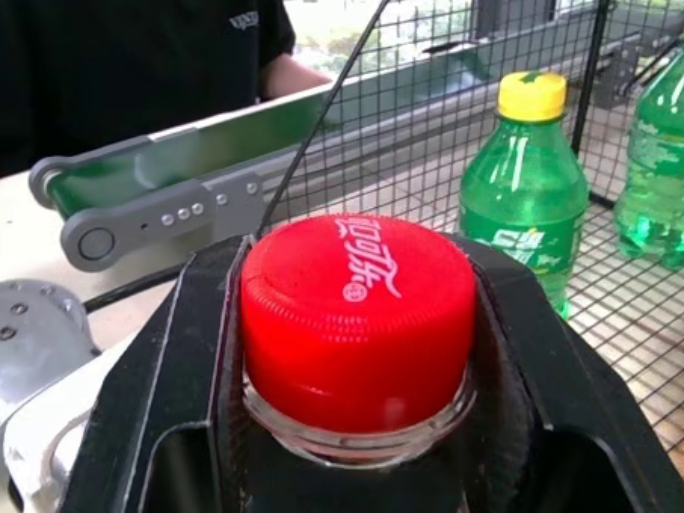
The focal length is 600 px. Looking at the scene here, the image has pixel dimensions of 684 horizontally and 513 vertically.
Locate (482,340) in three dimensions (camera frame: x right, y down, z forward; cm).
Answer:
(1.7, 1.0, 7.5)

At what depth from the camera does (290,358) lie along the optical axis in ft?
0.223

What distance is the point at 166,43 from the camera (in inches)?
30.06

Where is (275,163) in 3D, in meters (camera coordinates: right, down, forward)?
(-0.049, -0.068, 0.431)

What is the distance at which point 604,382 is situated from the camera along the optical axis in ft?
0.217

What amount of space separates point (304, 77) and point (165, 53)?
26.6 centimetres

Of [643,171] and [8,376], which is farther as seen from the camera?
[643,171]

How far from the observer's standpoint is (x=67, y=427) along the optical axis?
0.156 meters

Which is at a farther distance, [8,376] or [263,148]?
[263,148]

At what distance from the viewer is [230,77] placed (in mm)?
860

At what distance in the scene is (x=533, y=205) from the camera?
0.286 metres

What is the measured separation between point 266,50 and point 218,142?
1.979ft

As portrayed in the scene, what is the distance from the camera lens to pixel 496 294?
0.253 feet

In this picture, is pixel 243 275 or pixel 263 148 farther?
pixel 263 148

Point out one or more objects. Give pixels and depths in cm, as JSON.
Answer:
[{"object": "red cap", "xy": [357, 305], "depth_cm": 7.0}, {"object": "black shirt", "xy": [98, 5], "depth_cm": 68.8}]

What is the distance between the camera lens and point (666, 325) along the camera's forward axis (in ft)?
1.167

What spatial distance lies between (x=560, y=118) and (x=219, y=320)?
260mm
